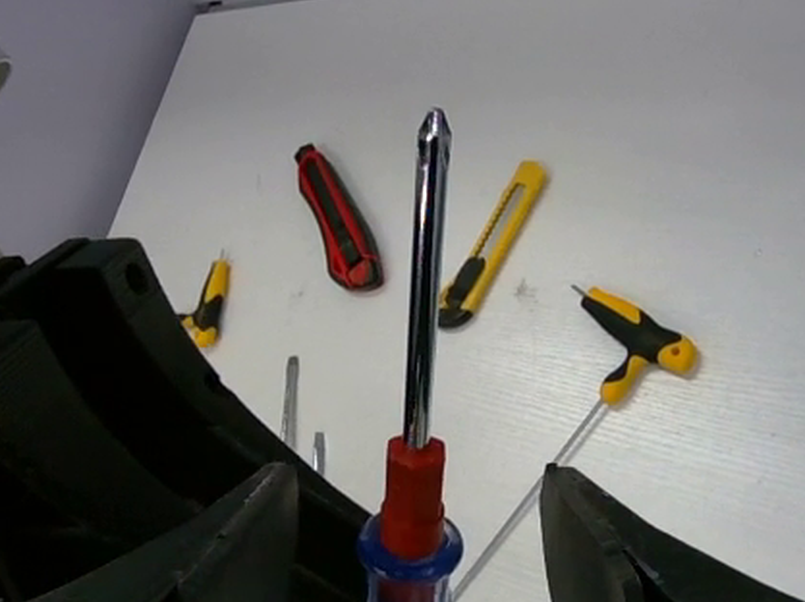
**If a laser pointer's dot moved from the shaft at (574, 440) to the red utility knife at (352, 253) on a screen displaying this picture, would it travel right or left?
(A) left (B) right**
A

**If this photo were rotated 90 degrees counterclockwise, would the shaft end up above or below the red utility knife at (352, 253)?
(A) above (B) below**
A

